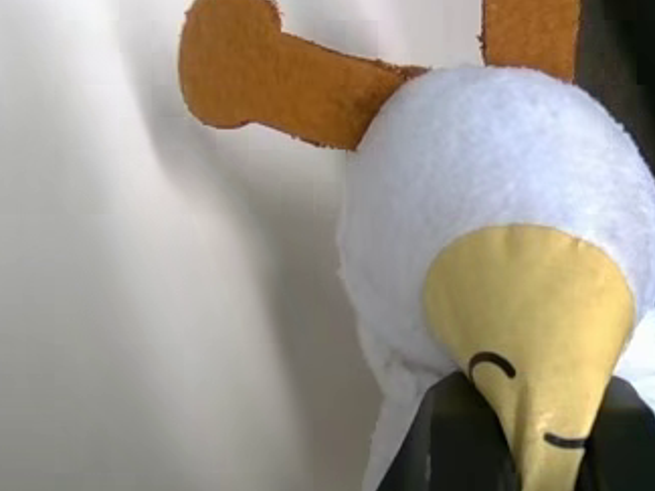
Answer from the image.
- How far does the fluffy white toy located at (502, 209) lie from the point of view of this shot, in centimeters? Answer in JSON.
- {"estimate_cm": 8.4}
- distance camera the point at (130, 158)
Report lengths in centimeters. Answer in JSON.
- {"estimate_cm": 15.9}
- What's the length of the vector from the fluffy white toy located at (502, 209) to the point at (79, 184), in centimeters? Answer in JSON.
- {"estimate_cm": 9.7}
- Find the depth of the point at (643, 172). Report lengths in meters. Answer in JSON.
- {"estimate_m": 0.095}
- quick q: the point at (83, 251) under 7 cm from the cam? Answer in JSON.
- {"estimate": false}
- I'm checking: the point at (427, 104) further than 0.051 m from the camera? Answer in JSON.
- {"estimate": true}
